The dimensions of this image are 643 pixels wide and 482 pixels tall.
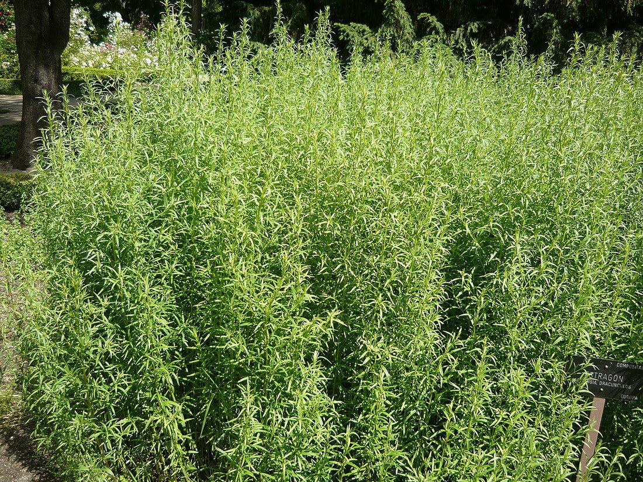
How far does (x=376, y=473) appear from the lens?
2.11m

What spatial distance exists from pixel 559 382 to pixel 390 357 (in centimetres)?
75

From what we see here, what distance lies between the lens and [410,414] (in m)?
2.11

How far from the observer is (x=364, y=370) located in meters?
2.22

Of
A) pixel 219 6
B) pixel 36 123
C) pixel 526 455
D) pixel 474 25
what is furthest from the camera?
pixel 219 6

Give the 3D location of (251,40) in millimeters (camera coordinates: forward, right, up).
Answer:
(10531, -1531, 4394)

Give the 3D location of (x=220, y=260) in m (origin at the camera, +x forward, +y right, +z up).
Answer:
(2.19, -0.46, -0.09)

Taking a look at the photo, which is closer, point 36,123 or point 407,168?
point 407,168

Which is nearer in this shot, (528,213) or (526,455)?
(526,455)

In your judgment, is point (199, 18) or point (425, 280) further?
point (199, 18)

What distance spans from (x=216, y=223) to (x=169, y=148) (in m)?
0.61

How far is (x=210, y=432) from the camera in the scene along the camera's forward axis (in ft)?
7.50

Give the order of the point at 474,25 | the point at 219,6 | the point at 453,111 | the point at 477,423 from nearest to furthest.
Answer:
the point at 477,423
the point at 453,111
the point at 474,25
the point at 219,6

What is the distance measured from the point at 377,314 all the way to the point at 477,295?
0.59 meters

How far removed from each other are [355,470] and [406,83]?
3.30 metres

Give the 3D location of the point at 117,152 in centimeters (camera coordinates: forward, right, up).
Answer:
(271, -115, 50)

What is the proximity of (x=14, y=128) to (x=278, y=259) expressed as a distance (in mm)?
8972

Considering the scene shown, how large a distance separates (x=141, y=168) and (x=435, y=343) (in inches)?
70.8

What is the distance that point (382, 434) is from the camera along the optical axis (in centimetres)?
196

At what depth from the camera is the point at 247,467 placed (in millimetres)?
2223

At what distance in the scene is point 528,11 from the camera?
9.66m

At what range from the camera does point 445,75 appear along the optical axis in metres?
3.40

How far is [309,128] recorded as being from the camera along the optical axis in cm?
283
